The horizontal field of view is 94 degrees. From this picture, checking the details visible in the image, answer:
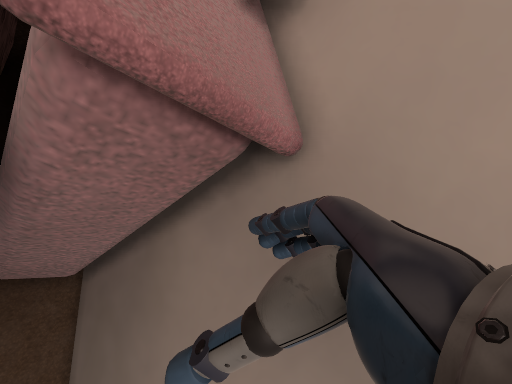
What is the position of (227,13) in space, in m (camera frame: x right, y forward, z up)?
(-0.034, 0.285, 0.214)

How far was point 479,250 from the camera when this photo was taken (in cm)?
17.6

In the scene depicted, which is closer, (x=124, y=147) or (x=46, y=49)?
(x=46, y=49)

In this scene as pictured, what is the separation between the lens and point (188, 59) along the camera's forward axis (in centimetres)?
18.5

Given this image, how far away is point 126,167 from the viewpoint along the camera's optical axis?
304 millimetres

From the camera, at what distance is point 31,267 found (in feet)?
2.053

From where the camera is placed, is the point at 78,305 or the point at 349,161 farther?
the point at 78,305

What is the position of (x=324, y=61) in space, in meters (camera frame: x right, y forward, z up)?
(0.089, 0.310, 0.170)

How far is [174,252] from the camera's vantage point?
0.466 m

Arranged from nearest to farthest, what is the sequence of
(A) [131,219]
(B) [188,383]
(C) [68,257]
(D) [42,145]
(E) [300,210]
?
(B) [188,383], (E) [300,210], (D) [42,145], (A) [131,219], (C) [68,257]

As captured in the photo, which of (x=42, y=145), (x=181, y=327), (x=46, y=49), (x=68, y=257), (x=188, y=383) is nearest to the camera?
(x=188, y=383)

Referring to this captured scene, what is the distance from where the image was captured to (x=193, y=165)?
1.068ft

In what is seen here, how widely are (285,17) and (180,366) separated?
459 mm

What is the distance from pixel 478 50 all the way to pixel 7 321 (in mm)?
1146

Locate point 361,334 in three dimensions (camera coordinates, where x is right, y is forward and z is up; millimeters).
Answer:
(27, 62, -37)

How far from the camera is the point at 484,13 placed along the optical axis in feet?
0.667

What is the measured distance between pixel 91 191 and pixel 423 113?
41.6 centimetres

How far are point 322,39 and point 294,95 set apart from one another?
79mm

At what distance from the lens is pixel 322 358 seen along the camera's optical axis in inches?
9.32

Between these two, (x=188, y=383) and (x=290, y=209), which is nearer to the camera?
(x=188, y=383)

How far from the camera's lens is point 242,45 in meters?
0.278

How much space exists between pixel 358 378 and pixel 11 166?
0.451m

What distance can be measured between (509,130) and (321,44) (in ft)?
0.759
